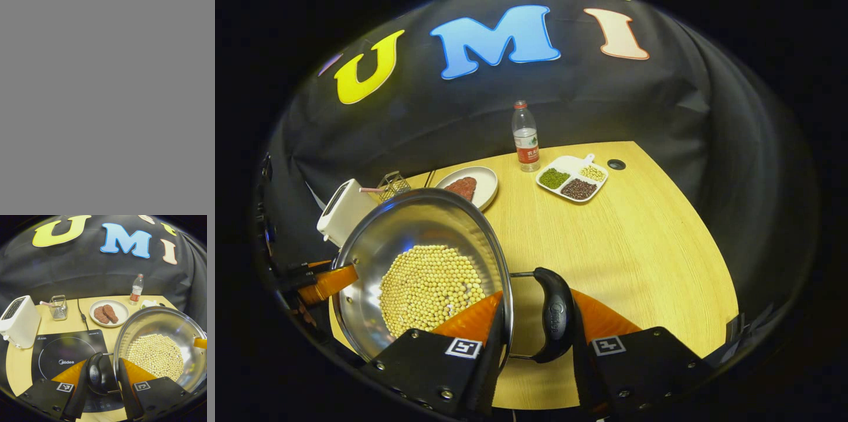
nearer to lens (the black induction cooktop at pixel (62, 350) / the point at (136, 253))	the black induction cooktop at pixel (62, 350)
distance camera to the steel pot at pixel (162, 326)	23 centimetres
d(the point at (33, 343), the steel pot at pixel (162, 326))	51 centimetres
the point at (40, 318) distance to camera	45 centimetres
